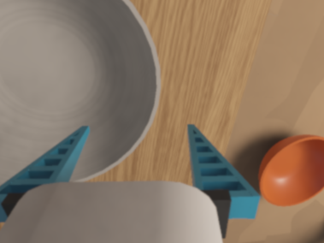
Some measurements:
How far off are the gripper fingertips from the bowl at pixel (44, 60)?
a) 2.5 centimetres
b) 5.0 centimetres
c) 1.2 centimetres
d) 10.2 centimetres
d
